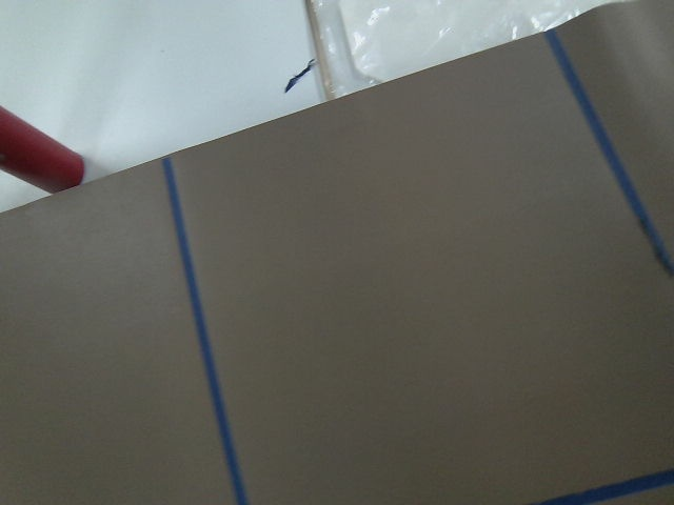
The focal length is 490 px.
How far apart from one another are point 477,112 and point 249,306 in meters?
0.282

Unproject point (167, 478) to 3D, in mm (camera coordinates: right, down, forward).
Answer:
(-151, 199, 437)

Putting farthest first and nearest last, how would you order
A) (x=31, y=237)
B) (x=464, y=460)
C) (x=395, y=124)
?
(x=31, y=237) > (x=395, y=124) > (x=464, y=460)

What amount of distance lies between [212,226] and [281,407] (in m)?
0.187

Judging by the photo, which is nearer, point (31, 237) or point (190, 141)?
point (31, 237)

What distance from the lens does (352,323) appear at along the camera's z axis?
1.438 feet

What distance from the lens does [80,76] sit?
0.681 meters

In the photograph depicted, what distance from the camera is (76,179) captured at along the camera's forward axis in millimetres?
624

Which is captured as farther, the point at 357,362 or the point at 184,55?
the point at 184,55

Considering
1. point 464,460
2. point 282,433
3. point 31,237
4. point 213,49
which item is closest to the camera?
point 464,460

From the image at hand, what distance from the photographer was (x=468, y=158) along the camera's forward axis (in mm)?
453

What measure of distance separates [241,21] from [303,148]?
0.283m

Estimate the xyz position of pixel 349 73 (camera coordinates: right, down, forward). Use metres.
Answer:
(0.014, -0.226, 0.606)

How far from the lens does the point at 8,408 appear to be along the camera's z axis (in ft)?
1.579

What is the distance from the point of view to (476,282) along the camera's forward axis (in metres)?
0.426

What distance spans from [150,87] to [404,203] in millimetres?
413

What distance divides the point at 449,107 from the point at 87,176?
0.465 metres

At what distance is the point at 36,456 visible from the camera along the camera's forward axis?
1.524ft

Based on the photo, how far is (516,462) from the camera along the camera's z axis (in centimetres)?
38.9

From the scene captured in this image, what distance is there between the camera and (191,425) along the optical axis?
444mm

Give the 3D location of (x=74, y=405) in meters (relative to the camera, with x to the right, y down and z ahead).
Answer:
(-0.253, 0.144, 0.469)

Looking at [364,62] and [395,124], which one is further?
[364,62]

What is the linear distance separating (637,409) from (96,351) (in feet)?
1.575
